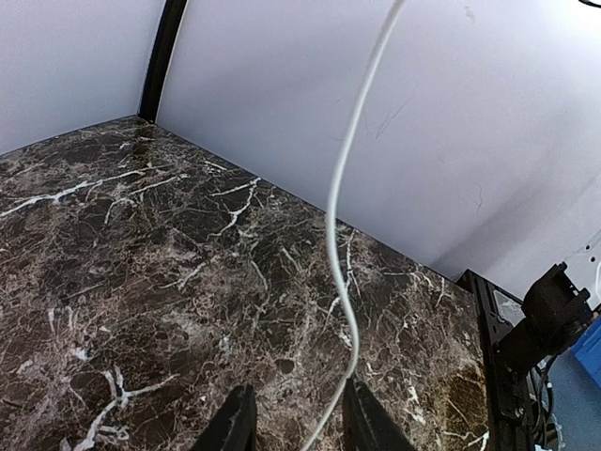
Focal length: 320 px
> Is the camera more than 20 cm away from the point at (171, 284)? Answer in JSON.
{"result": true}
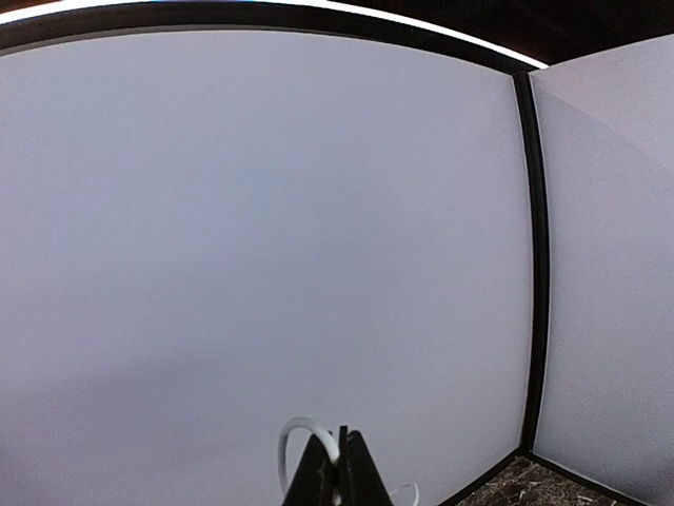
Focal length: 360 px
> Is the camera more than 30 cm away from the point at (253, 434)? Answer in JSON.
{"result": true}
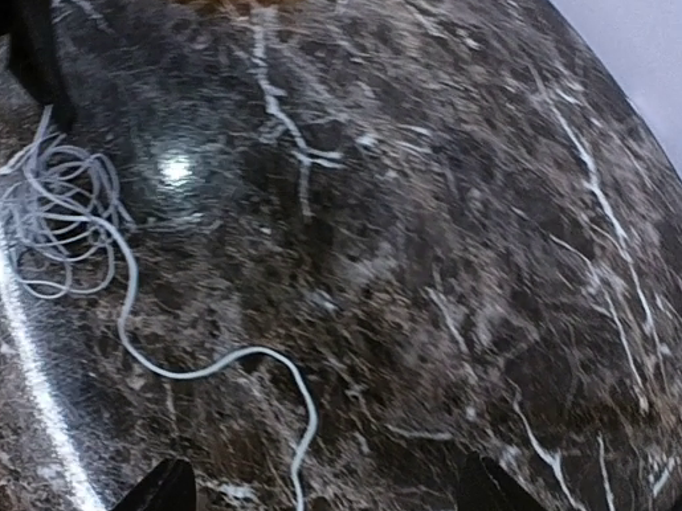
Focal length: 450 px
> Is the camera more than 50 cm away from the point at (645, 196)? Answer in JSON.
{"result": false}
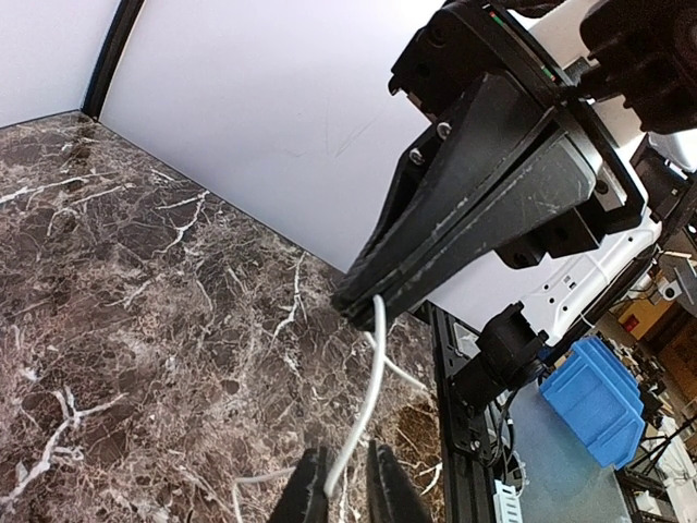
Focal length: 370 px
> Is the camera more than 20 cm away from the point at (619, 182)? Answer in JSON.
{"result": false}
